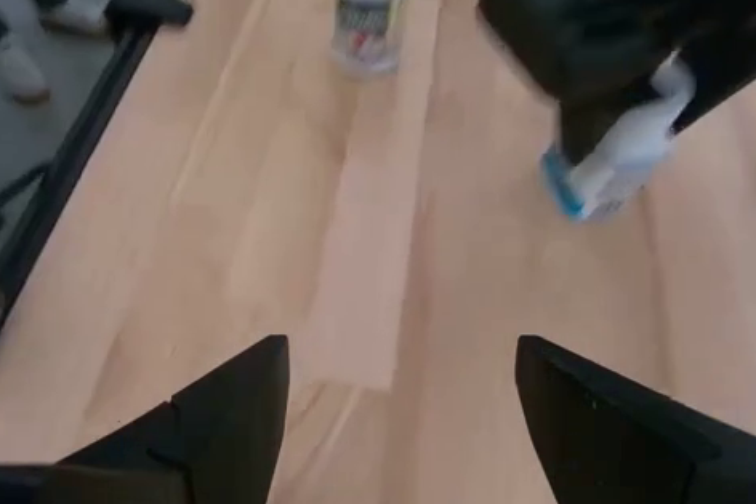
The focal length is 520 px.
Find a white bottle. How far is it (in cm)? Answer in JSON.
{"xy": [365, 45], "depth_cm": 32.7}
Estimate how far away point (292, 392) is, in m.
0.244
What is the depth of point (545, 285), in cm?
27.8
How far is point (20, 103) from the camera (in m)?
1.392
